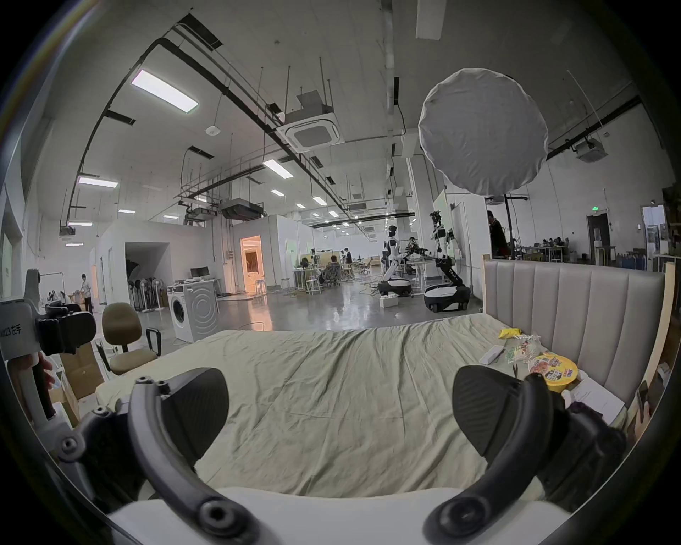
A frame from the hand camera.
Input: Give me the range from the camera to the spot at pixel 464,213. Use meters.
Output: 3.14 meters.
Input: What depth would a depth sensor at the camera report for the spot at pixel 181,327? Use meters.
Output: 2.28 meters.
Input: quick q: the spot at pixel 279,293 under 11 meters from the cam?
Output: Yes.
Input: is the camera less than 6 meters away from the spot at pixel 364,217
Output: No.
